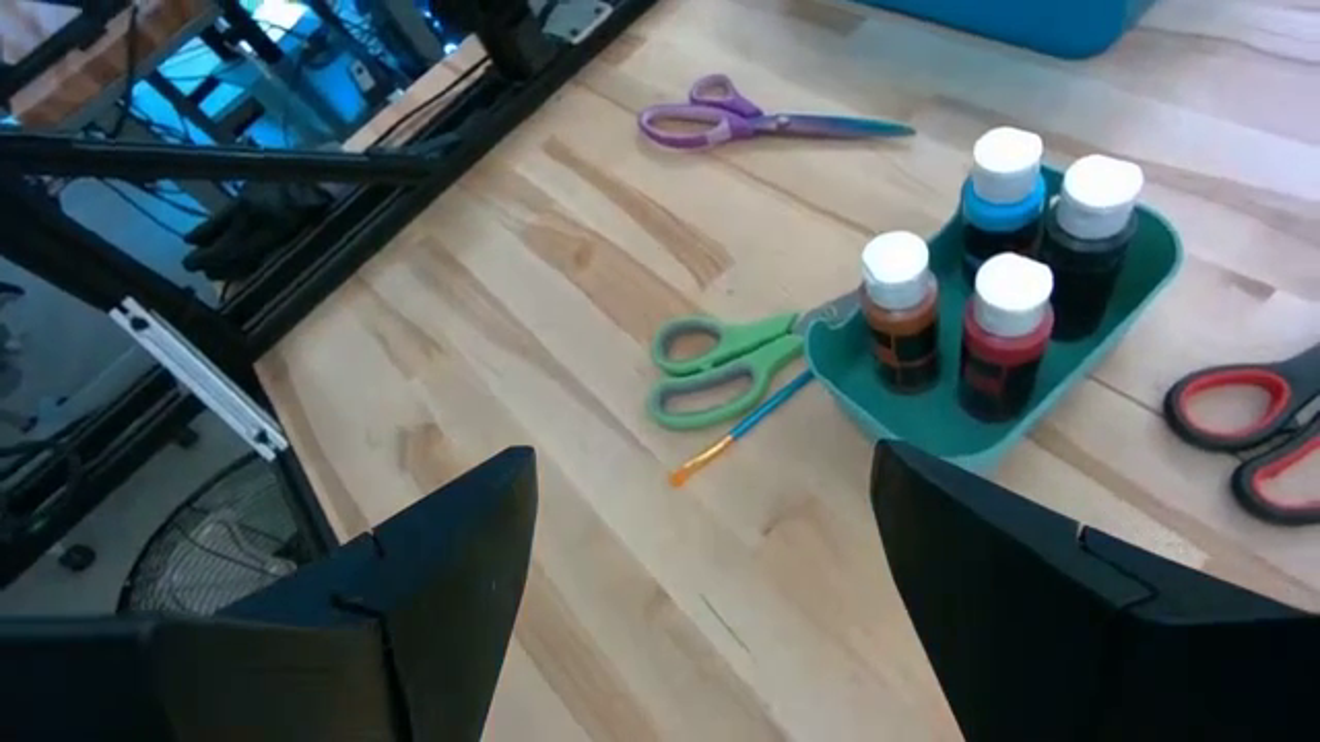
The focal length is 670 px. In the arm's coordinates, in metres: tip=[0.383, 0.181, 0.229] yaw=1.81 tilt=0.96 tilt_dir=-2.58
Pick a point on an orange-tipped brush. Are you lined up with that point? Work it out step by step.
Orange-tipped brush: at (716, 448)
Going straight down, the gripper lands at: (902, 655)
Error right in the image ~ -0.081 m
Error up in the image ~ 0.111 m
Image right, in the arm's axes = (cos(yaw), sin(yaw)) = (cos(1.81), sin(1.81)) = (-0.237, 0.972)
Image up, in the arm's axes = (-sin(yaw), cos(yaw)) = (-0.972, -0.237)
Move = error right * image right + error up * image up = -0.081 * (-0.237, 0.972) + 0.111 * (-0.972, -0.237) = (-0.089, -0.105) m
Target = tip + move = (0.383, 0.181) + (-0.089, -0.105) = (0.294, 0.076) m
Length of the move = sqrt((-0.089)**2 + (-0.105)**2) = 0.138 m
Lined up (within 0.02 m)? 0.138 >= 0.02, so no
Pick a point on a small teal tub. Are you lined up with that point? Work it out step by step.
Small teal tub: at (960, 421)
Going straight down, the gripper lands at: (902, 655)
Error right in the image ~ 0.046 m
Error up in the image ~ 0.107 m
Image right, in the arm's axes = (cos(yaw), sin(yaw)) = (cos(1.81), sin(1.81)) = (-0.237, 0.972)
Image up, in the arm's axes = (-sin(yaw), cos(yaw)) = (-0.972, -0.237)
Move = error right * image right + error up * image up = 0.046 * (-0.237, 0.972) + 0.107 * (-0.972, -0.237) = (-0.115, 0.019) m
Target = tip + move = (0.383, 0.181) + (-0.115, 0.019) = (0.268, 0.200) m
Length of the move = sqrt((-0.115)**2 + 0.019**2) = 0.117 m
Lined up (within 0.02 m)? 0.117 >= 0.02, so no
